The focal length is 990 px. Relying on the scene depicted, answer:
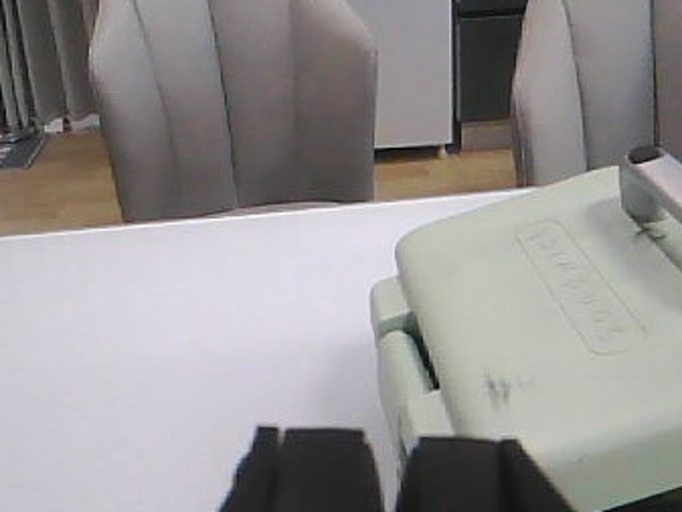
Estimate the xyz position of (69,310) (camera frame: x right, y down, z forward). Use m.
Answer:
(-0.209, 0.042, 0.781)

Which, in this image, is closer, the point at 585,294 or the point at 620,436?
the point at 620,436

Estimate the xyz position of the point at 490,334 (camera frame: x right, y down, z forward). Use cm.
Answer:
(7.3, 3.9, 48.0)

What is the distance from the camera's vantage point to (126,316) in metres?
0.764

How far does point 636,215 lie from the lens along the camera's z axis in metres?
0.533

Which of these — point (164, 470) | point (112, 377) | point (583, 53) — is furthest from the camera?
point (583, 53)

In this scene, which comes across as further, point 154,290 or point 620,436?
point 154,290

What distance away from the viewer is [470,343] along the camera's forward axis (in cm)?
48.1

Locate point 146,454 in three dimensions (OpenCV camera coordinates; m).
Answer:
(-0.114, 0.117, 0.594)

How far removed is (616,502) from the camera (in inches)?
15.84

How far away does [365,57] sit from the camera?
1.697 m

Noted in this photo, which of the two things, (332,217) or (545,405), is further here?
(332,217)

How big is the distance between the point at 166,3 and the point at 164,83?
136 mm

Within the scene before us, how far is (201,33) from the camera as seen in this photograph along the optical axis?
5.713ft

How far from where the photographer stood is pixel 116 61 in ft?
5.283

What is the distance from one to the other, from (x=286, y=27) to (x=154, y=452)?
4.156 feet

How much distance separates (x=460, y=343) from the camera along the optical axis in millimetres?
484

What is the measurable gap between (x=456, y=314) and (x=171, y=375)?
0.249m

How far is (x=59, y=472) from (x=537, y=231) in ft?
1.006

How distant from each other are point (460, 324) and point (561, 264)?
66 mm

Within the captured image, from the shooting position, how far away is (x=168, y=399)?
648 millimetres

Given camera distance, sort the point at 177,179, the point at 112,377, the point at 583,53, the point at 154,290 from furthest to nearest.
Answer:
the point at 177,179
the point at 583,53
the point at 154,290
the point at 112,377

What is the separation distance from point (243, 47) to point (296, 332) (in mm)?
1127
